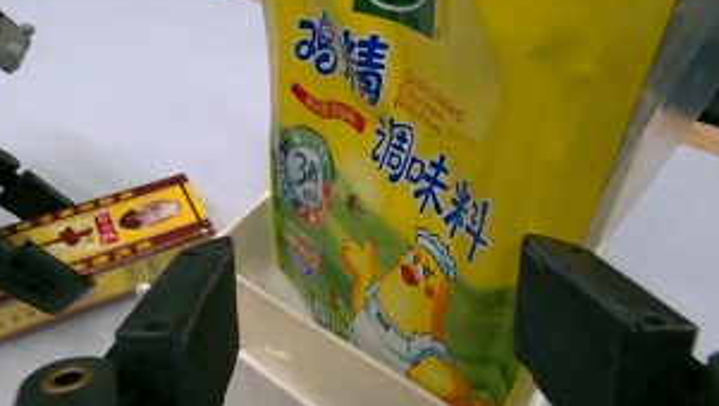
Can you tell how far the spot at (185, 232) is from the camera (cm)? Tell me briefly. Relative to the camera, the spot at (185, 232) sits at a depth of 26.4 centimeters.
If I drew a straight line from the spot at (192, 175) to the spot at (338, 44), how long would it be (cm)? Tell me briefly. The real-world distance between the spot at (192, 175) and the spot at (338, 44) is approximately 20.2 centimeters.
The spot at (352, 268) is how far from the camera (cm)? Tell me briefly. The z-distance from the camera to the spot at (352, 268) is 18.9 centimeters.
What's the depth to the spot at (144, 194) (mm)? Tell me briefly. The distance between the lens and the spot at (144, 194) is 284 millimeters.
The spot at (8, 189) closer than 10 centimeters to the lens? No
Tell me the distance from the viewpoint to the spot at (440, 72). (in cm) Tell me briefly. From where the picture was taken, the spot at (440, 72) is about 13.5 centimeters away.
